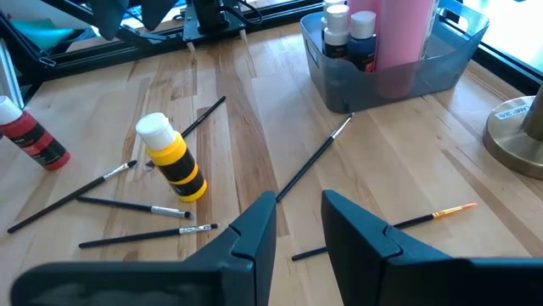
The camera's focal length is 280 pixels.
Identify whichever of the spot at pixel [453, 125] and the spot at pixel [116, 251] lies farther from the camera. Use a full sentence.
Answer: From the camera's viewpoint, the farther of the spot at pixel [453, 125] and the spot at pixel [116, 251] is the spot at pixel [453, 125].
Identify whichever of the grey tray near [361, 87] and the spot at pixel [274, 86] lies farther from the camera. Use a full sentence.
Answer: From the camera's viewpoint, the farther of the grey tray near [361, 87] and the spot at pixel [274, 86] is the spot at pixel [274, 86].
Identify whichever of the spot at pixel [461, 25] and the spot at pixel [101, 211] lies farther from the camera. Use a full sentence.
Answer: From the camera's viewpoint, the farther of the spot at pixel [461, 25] and the spot at pixel [101, 211] is the spot at pixel [461, 25].
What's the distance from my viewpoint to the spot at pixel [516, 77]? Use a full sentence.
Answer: Judging by eye, the spot at pixel [516, 77] is 0.341 meters from the camera.
